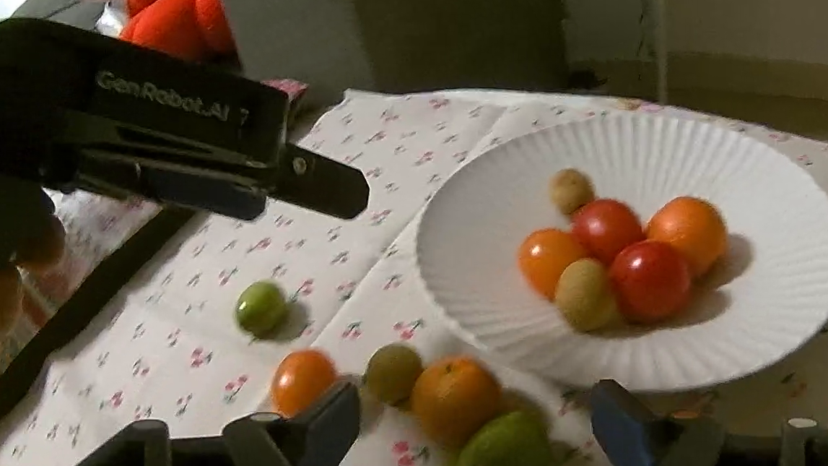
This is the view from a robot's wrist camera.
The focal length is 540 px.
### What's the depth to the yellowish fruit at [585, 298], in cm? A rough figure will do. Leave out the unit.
21

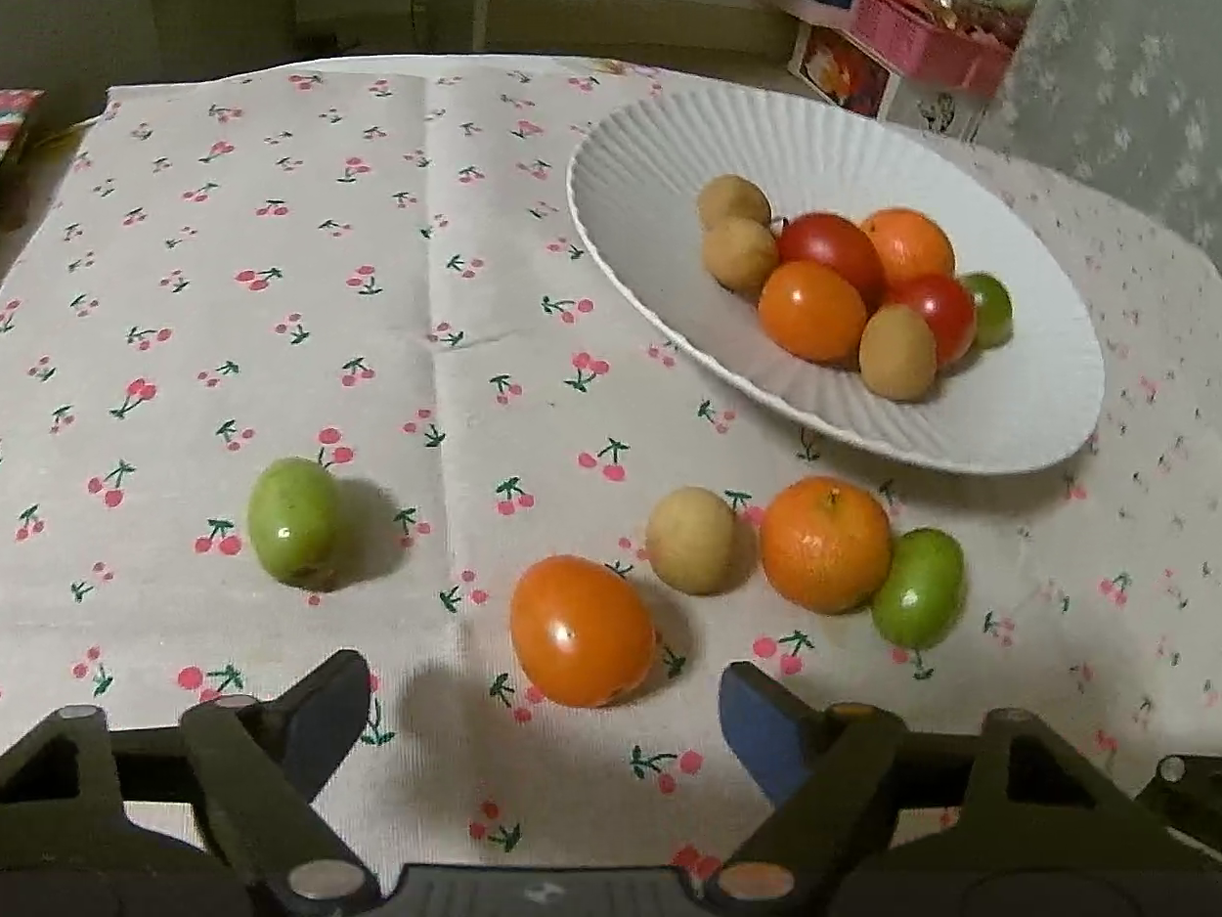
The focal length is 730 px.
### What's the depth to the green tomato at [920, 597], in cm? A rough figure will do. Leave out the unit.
18

